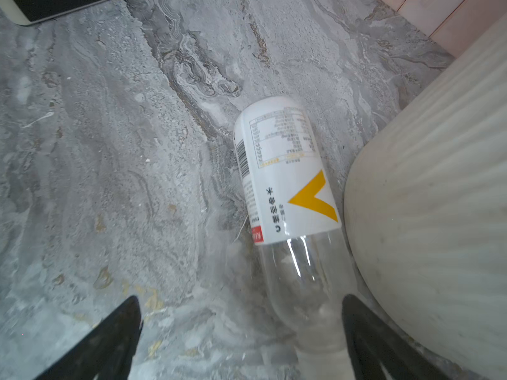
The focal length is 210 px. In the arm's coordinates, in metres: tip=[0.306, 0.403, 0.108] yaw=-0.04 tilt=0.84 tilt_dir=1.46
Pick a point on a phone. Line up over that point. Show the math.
Phone: pixel (32, 15)
Spot straight below the gripper: (228, 291)
Error right in the picture ≈ -0.221 m
Error up in the picture ≈ 0.262 m
Picture right, in the arm's axes = (cos(yaw), sin(yaw)) = (cos(-0.04), sin(-0.04)) = (0.999, -0.040)
Picture up, in the arm's axes = (-sin(yaw), cos(yaw)) = (0.040, 0.999)
Move = error right * picture right + error up * picture up = -0.221 * (0.999, -0.040) + 0.262 * (0.040, 0.999) = (-0.210, 0.271) m
Goal = tip + move = (0.306, 0.403) + (-0.210, 0.271) = (0.096, 0.674) m
Distance to move = sqrt((-0.210)^2 + 0.271^2) = 0.343 m
Lined up to begin with (within 0.02 m)? 0.343 >= 0.02, so no
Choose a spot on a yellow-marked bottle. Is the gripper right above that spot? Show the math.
Yellow-marked bottle: pixel (294, 217)
Spot straight below the gripper: (228, 291)
Error right in the picture ≈ 0.038 m
Error up in the picture ≈ 0.045 m
Picture right, in the arm's axes = (cos(yaw), sin(yaw)) = (cos(-0.04), sin(-0.04)) = (0.999, -0.040)
Picture up, in the arm's axes = (-sin(yaw), cos(yaw)) = (0.040, 0.999)
Move = error right * picture right + error up * picture up = 0.038 * (0.999, -0.040) + 0.045 * (0.040, 0.999) = (0.040, 0.043) m
Goal = tip + move = (0.306, 0.403) + (0.040, 0.043) = (0.346, 0.446) m
Distance to move = sqrt(0.040^2 + 0.043^2) = 0.059 m
Lined up (within 0.02 m)? 0.059 >= 0.02, so no
